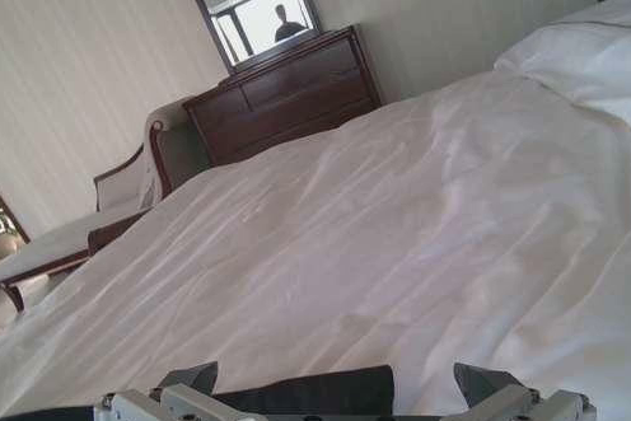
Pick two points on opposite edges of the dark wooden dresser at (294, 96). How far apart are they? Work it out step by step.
Real size ≈ 113.0 cm
Endpoints: (203, 138), (366, 63)
Size in pixels = sqrt((366 - 203)^2 + (138 - 63)^2) = 179 px
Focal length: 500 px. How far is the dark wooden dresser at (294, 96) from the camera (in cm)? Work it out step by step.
Depth = focal length * real size / size in pixels = 500 * 113.0 / 179 = 315.6 cm
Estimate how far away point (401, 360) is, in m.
0.430
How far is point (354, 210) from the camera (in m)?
0.776
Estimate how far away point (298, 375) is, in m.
0.468
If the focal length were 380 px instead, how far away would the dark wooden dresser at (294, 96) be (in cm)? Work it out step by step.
Depth = focal length * real size / size in pixels = 380 * 113.0 / 179 = 239.9 cm
